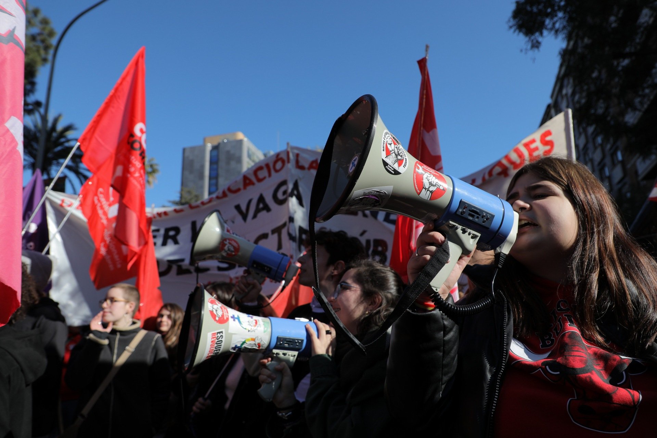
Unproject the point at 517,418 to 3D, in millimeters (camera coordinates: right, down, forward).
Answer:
(420, 442, 1044)

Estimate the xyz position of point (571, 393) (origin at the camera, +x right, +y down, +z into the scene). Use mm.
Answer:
(528, 379, 1025)

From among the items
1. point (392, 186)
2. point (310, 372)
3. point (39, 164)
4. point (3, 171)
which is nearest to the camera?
point (392, 186)

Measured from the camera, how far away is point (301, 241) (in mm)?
4473

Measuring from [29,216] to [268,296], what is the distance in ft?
9.76

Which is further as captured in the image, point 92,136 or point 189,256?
point 189,256

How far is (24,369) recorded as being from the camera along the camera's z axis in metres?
2.24

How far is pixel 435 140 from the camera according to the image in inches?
141

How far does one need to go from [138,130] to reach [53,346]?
1985 mm

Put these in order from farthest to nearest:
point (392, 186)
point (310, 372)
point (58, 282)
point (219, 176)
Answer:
point (219, 176) → point (58, 282) → point (310, 372) → point (392, 186)

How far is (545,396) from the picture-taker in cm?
104

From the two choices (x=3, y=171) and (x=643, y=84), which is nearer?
(x=3, y=171)

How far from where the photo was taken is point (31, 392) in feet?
8.67

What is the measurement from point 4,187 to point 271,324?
1115 millimetres

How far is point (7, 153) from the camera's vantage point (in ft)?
5.19

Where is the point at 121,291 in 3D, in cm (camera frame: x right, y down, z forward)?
(-140, 49, 319)

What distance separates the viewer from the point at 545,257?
1.29 metres

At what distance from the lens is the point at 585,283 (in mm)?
1210

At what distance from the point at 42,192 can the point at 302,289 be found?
3.42m

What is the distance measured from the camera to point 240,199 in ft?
16.0

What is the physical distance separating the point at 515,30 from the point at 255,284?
1029cm

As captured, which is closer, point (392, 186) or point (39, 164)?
point (392, 186)

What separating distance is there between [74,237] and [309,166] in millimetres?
2600
